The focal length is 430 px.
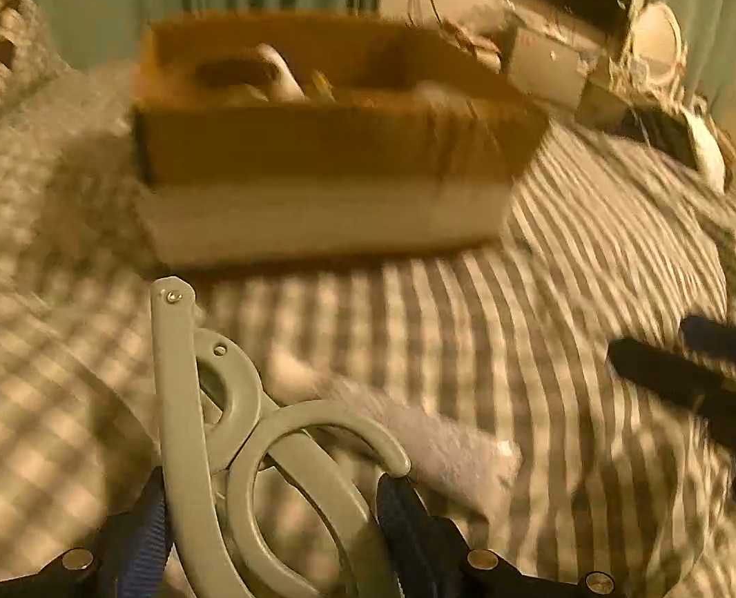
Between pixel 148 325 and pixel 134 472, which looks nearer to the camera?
pixel 134 472

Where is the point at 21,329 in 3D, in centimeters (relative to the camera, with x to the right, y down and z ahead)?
(-13.3, 0.6, 12.5)

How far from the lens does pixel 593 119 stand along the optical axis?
1.76 meters

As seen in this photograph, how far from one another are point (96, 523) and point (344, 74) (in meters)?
0.36

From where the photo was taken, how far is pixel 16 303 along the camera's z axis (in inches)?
5.33

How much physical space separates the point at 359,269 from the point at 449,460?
12.3 cm

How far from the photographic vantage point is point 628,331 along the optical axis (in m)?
0.24

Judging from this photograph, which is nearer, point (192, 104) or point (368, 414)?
point (192, 104)

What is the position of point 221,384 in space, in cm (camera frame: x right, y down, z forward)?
(-4.0, 2.3, 11.0)

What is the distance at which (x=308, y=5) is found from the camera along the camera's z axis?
5.732ft

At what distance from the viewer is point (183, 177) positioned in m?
0.17

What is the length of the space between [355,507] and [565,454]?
0.13 meters

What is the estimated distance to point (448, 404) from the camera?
0.640 ft

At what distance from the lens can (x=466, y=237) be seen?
10.50 inches

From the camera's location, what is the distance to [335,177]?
0.633ft

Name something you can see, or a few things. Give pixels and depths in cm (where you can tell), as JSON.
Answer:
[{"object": "grey folding hanger", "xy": [266, 485]}, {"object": "cardboard box", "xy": [330, 131], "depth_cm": 17.3}]

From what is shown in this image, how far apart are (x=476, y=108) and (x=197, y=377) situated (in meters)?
0.17

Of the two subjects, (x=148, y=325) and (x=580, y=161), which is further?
(x=580, y=161)
